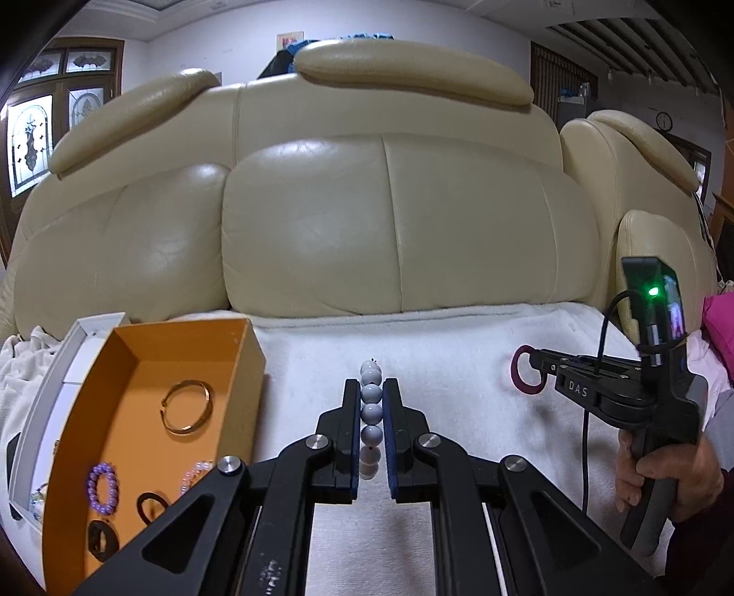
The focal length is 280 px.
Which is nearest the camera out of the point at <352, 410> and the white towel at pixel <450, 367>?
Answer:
The point at <352, 410> is nearer.
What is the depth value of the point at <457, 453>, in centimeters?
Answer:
Roughly 7.0 cm from the viewpoint.
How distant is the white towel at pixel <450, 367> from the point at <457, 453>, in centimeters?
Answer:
About 23.3 cm.
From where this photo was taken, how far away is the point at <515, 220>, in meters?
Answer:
The camera is 0.360 m from the point at <515, 220>.
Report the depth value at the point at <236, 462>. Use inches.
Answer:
Estimated at 2.5 in.
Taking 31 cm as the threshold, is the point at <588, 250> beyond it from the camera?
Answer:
yes
